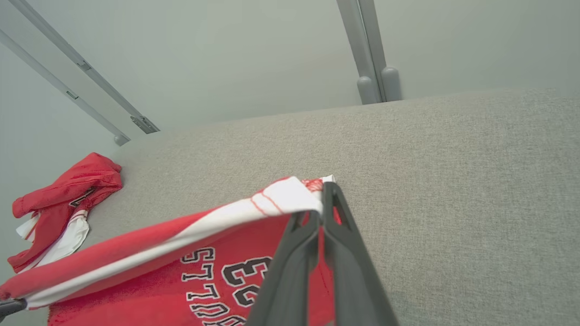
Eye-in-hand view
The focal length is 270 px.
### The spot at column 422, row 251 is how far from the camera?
20.9 centimeters

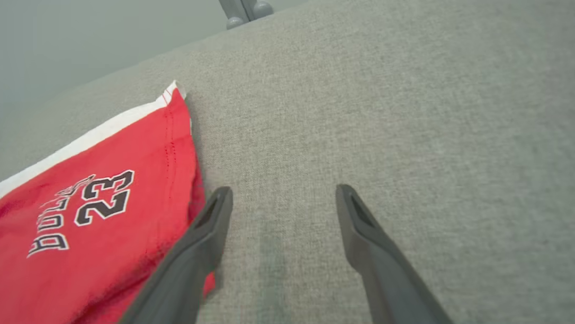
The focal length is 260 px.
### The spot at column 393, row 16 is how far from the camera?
18.1 centimeters

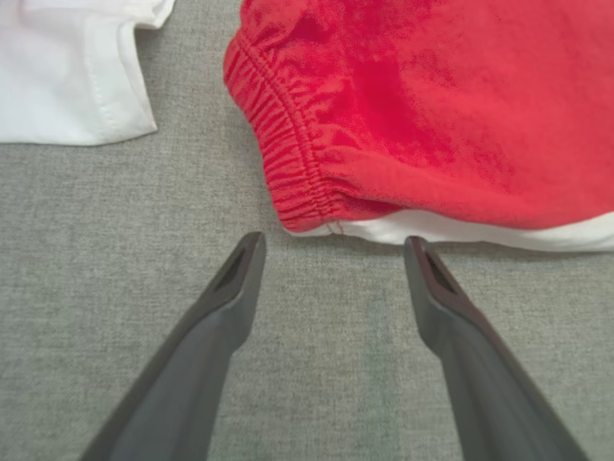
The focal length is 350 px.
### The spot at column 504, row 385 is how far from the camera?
5.9 centimeters

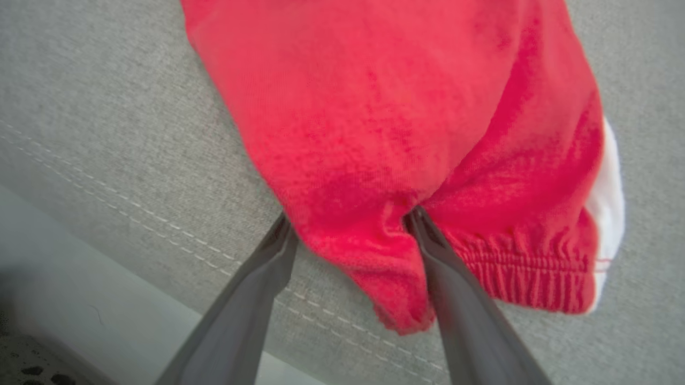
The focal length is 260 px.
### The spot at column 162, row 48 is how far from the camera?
11.5 centimeters

